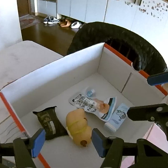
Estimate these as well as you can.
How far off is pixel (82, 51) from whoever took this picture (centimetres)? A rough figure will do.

31 centimetres

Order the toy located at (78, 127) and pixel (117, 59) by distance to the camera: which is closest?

The toy located at (78, 127)

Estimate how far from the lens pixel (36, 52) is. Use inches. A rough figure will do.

18 inches

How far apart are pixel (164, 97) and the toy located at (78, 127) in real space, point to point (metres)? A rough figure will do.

0.20 metres

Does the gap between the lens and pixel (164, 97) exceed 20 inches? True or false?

False

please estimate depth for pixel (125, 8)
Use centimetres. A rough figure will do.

152 centimetres

